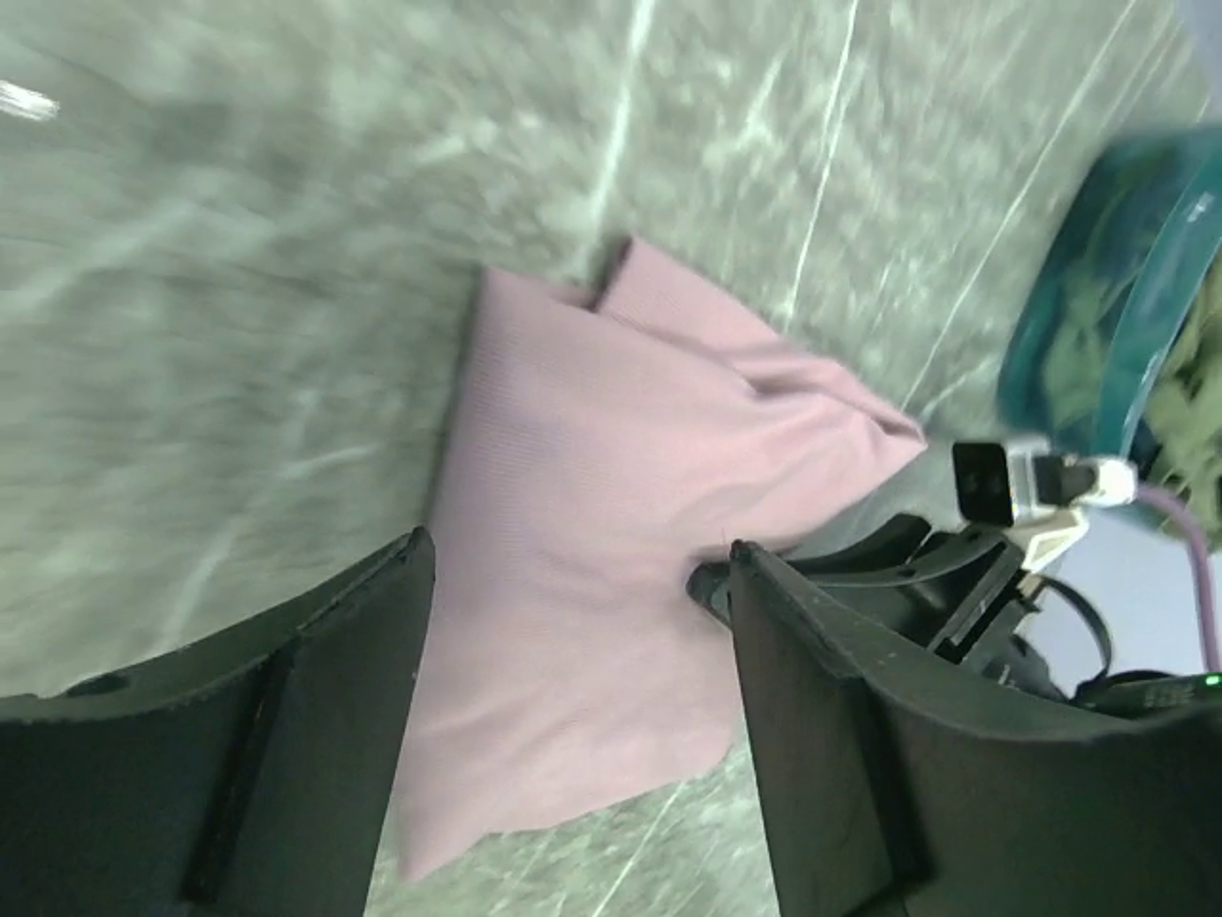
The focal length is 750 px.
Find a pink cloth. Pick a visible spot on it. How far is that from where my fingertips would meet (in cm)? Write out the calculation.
Where the fingertips would meet: pixel (578, 552), depth ≈ 14.9 cm
Pink cloth: pixel (642, 428), depth ≈ 26.0 cm
Forward = object depth − fingertip depth = 26.0 − 14.9 = 11.1 cm
Right of the fingertips ≈ 1.8 cm
Down from the fingertips ≈ -3.0 cm
Distance = √(forward² + right² + down²) = √(11.1² + 1.8² + (-3.0)²) = 11.6 cm
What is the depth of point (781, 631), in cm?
10.7
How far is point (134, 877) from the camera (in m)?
0.063
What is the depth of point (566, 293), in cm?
24.7
